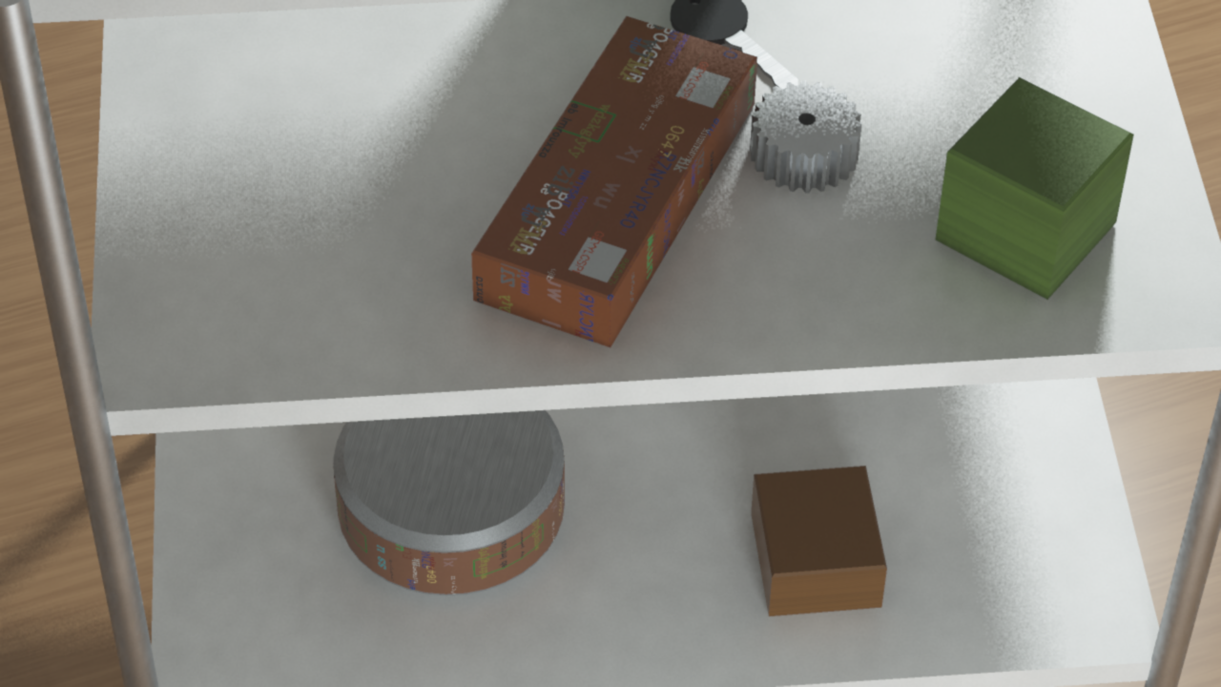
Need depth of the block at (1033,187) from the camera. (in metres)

0.918

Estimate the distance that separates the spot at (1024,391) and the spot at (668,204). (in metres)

0.261

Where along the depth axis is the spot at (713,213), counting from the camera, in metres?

0.969

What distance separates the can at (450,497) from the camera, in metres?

1.067

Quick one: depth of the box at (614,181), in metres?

0.944

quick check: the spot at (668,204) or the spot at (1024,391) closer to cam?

spot at (668,204)

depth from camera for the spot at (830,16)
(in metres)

1.031

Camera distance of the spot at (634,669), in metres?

1.061

